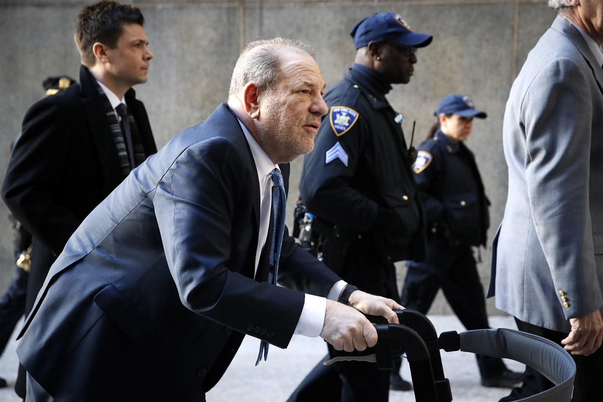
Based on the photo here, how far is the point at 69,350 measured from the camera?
1.83m

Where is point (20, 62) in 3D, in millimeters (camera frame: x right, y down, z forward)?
(-2487, -1225, 6145)

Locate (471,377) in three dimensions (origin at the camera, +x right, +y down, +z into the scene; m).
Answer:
(1.13, 1.17, 4.62)

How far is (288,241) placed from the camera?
2266 millimetres

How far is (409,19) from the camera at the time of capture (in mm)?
6047

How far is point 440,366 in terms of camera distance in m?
2.01

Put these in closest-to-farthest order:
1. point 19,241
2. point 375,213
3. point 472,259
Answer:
point 375,213, point 19,241, point 472,259

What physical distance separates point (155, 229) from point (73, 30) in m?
4.82

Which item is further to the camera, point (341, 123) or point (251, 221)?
point (341, 123)

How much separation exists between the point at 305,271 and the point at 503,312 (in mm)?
4506

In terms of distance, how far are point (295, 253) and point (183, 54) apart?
4263 millimetres

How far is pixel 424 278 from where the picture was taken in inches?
186

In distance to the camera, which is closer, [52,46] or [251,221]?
[251,221]

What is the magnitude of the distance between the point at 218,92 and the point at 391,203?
327 centimetres

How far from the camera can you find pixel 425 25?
6066 millimetres

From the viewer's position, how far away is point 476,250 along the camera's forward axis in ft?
21.2

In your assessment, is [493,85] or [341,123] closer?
[341,123]

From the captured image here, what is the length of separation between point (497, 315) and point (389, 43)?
362 centimetres

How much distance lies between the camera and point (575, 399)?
94.3 inches

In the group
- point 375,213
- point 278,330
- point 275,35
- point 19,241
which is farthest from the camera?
point 275,35

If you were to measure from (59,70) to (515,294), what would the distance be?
4.91m

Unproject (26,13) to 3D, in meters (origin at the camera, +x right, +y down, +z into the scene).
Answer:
(-2.41, -1.64, 6.09)

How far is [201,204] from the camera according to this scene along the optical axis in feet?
5.43
